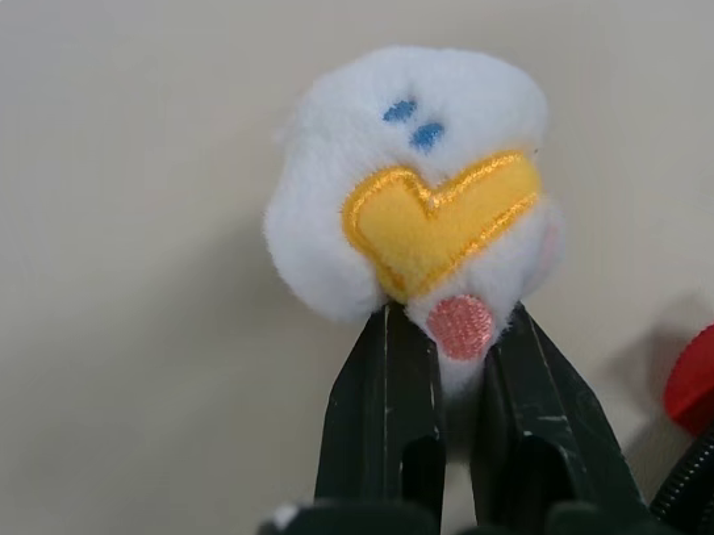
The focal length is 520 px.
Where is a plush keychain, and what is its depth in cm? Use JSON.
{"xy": [418, 201], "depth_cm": 7.4}
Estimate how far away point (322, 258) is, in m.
0.077
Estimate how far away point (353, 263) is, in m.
0.076
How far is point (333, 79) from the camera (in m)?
0.083
